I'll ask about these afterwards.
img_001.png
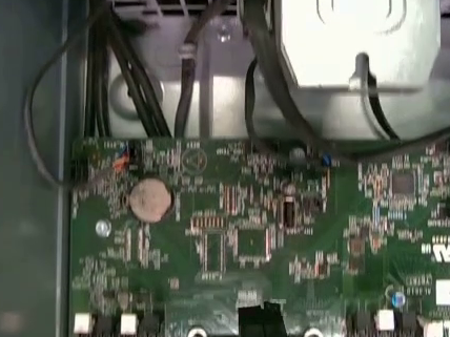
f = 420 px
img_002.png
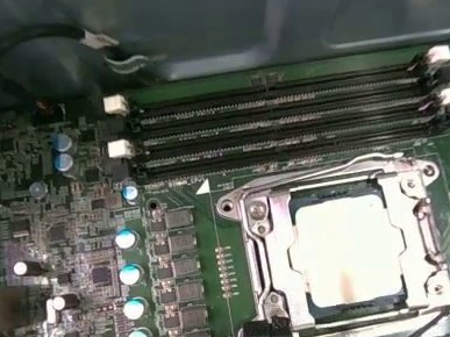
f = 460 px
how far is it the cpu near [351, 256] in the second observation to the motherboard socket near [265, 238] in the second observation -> around 0.037 m
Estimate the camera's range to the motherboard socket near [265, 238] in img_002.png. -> around 0.198 m
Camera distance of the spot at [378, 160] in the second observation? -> around 0.207 m
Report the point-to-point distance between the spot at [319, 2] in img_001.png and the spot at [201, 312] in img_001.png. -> around 0.150 m
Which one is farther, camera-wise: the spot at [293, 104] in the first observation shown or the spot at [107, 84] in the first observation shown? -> the spot at [107, 84] in the first observation shown
